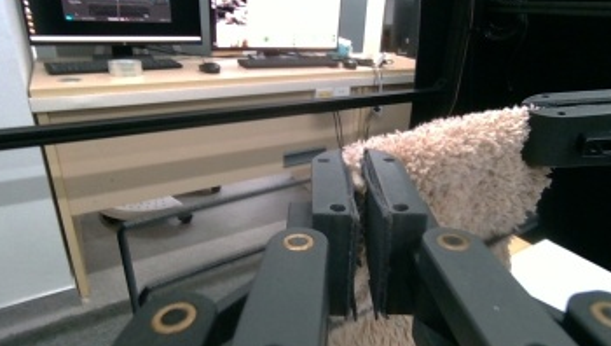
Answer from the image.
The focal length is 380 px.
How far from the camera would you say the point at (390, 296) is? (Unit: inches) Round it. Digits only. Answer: 3
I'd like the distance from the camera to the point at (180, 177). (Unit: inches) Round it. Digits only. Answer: 55
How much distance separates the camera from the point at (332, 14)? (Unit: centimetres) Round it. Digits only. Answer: 177
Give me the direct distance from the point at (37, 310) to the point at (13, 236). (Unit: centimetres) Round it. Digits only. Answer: 28
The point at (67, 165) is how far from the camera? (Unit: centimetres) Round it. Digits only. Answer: 118
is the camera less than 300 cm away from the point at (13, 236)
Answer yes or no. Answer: Yes
